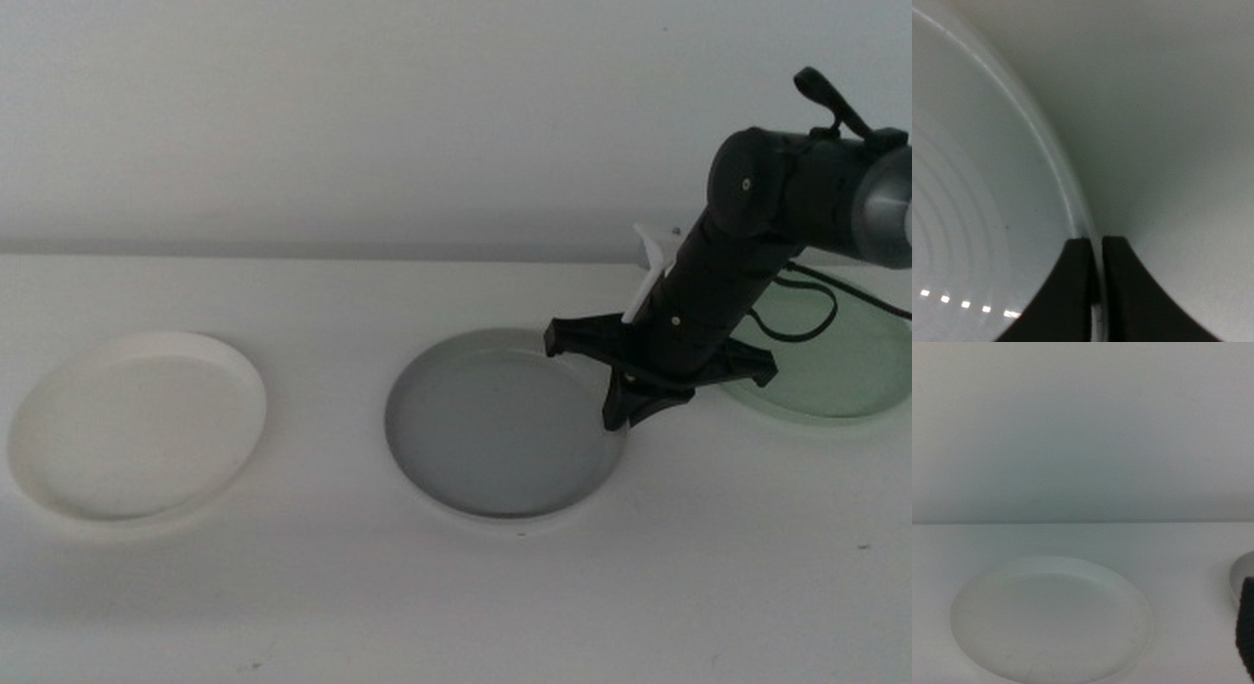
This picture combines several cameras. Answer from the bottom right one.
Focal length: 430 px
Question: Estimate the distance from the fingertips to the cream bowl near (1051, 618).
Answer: It measures 29.8 centimetres.

